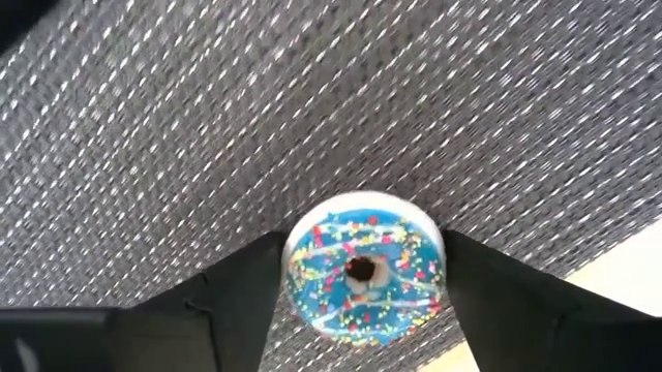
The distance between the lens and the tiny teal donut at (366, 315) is 96 mm.
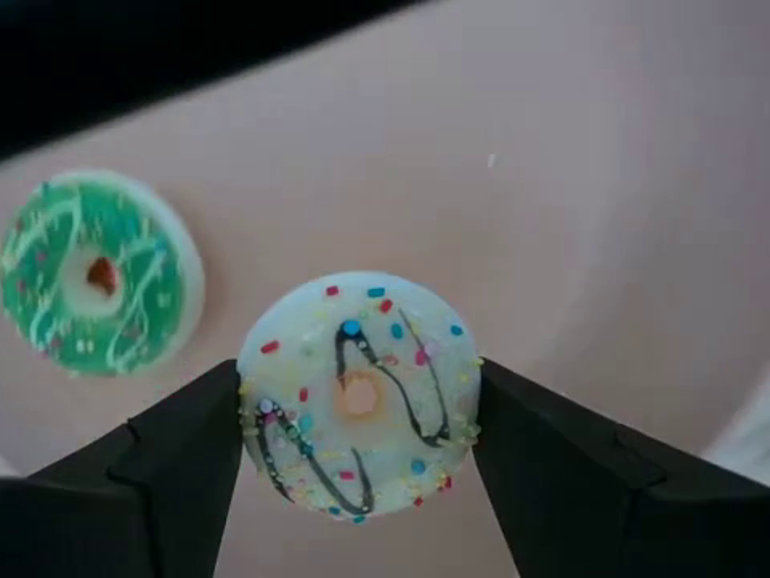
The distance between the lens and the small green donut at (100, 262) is 120 mm.
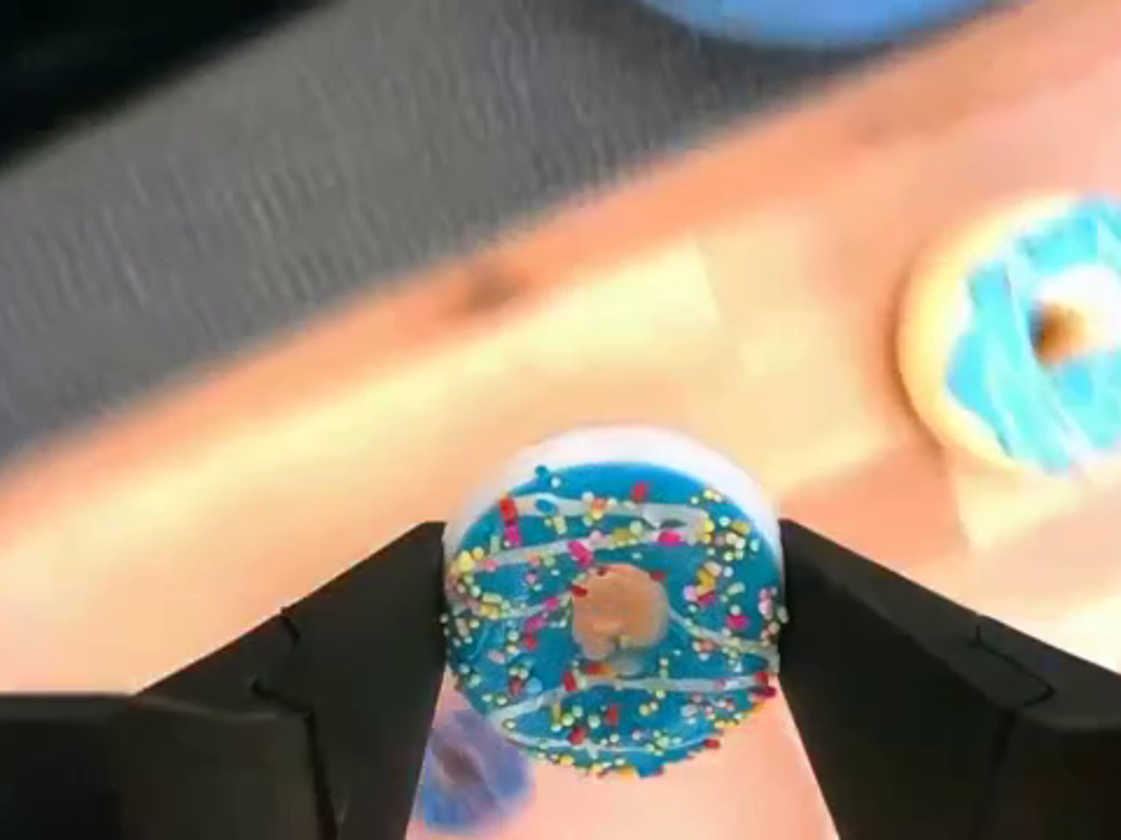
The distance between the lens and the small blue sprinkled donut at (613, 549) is 88 mm.
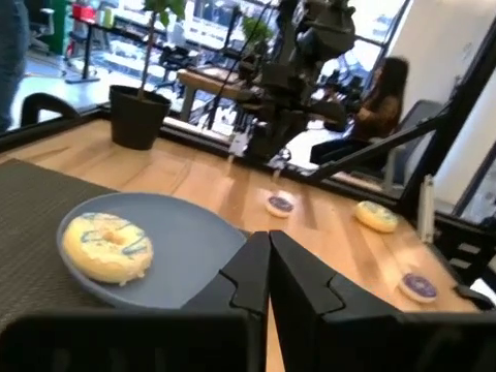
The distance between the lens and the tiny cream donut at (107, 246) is 297 mm.
